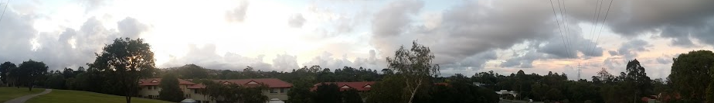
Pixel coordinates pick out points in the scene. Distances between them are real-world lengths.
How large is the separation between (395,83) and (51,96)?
34017mm

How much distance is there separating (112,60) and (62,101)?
13.9 meters

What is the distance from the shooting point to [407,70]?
49301 millimetres

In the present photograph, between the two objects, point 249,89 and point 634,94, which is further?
point 634,94

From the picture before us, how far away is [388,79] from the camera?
50669mm

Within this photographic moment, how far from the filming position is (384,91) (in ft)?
166

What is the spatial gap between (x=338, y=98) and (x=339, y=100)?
26 centimetres

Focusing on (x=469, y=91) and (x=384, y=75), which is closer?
(x=384, y=75)

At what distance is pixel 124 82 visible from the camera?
3643 cm

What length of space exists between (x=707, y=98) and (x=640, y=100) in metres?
35.7

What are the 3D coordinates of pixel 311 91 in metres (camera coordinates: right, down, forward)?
(-4.99, 4.44, 59.79)

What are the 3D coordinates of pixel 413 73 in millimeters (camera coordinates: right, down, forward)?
(5171, 2042, 49272)

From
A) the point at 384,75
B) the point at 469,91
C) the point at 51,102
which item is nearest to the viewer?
the point at 51,102

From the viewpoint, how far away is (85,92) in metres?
76.3

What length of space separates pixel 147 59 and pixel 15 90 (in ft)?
146

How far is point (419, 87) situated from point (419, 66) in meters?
2.16

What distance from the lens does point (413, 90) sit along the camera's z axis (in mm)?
50460

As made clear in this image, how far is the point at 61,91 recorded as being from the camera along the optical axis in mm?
72583

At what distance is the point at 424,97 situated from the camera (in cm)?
5444

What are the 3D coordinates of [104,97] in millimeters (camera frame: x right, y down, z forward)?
(-30028, 5431, 64311)

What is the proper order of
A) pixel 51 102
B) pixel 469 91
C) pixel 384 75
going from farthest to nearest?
1. pixel 469 91
2. pixel 384 75
3. pixel 51 102

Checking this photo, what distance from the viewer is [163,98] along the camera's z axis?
7170cm

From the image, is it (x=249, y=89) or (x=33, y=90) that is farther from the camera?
(x=33, y=90)
